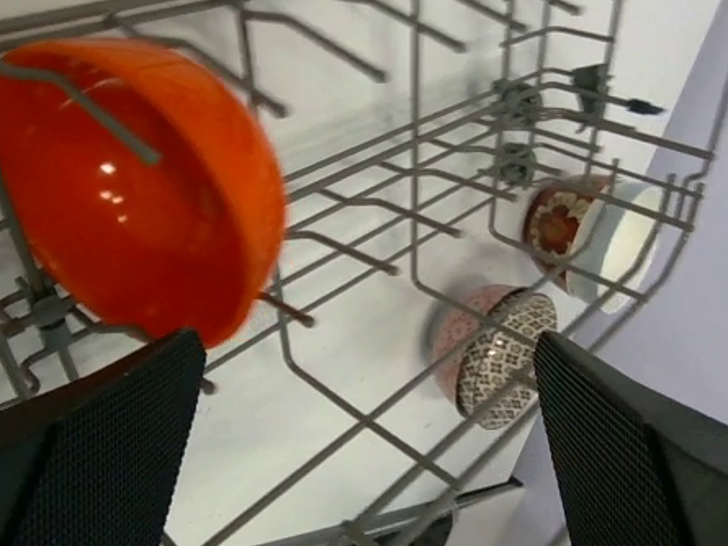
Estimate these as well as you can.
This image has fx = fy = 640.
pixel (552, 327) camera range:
21.2 inches
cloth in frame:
No
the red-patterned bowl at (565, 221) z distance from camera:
21.1 inches
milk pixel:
Milk not found
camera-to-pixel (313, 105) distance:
13.7 inches
